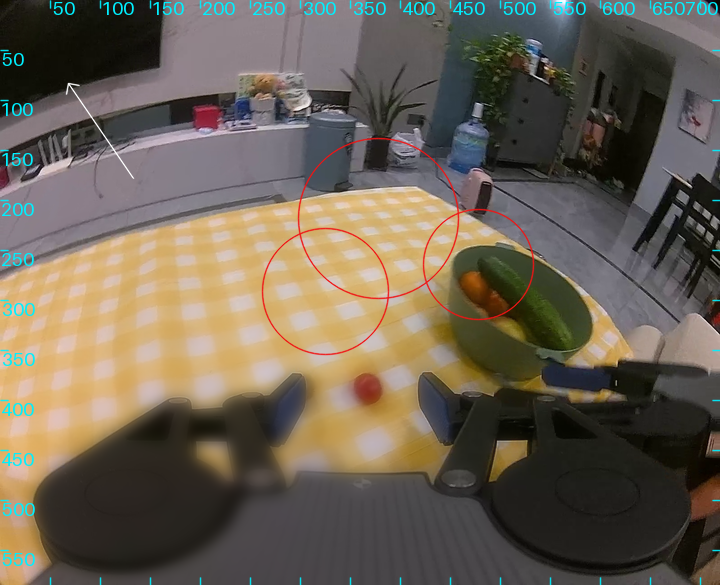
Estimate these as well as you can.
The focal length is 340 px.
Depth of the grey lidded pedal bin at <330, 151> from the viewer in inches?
63.1 in.
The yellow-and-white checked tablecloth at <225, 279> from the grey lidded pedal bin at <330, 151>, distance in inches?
54.4 in.
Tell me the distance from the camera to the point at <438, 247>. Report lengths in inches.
22.7 in.
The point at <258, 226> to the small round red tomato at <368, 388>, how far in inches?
14.5 in.
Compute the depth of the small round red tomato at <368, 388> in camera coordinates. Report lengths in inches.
12.3 in.
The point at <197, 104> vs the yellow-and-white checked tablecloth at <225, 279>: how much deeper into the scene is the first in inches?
40.8 in.
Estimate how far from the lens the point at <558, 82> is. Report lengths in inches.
97.4 in.
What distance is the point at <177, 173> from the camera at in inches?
56.2 in.
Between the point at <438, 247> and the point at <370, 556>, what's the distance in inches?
22.3 in.
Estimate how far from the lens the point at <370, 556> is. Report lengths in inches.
1.6 in.
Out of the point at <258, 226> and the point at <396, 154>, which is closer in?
The point at <258, 226>.
